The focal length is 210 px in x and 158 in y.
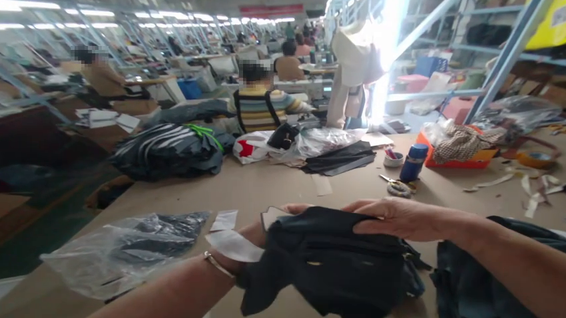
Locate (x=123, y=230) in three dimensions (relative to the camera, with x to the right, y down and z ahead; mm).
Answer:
(-413, 260, 623)

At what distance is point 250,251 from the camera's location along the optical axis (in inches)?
7.13

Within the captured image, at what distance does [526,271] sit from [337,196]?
626 millimetres

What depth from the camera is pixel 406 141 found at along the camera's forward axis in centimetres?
110.2

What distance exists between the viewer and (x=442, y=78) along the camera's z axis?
1.68 m

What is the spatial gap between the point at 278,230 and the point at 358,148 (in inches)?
37.40

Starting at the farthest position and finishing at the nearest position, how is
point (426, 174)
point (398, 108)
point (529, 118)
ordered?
point (398, 108) > point (529, 118) > point (426, 174)

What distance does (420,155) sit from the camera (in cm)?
68.5

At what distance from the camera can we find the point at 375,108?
1.16 meters

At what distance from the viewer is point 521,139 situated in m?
0.93

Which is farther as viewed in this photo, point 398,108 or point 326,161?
point 398,108

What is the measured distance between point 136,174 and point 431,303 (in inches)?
47.46

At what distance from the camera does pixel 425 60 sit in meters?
1.90

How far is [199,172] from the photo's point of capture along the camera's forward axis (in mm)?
1061

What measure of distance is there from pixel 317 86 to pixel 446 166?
1.46 meters

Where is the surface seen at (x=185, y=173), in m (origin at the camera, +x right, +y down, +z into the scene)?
(-0.412, 0.099, 1.042)

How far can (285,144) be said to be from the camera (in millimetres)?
1065

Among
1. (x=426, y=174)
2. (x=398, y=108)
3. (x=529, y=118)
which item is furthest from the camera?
(x=398, y=108)

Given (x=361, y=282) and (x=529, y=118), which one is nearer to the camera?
(x=361, y=282)

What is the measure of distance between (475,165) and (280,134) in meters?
0.88

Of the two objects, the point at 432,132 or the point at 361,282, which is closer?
the point at 361,282

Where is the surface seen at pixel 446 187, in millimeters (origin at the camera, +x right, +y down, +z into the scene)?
(635, 137, 691)

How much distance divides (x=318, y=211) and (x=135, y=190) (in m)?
1.09
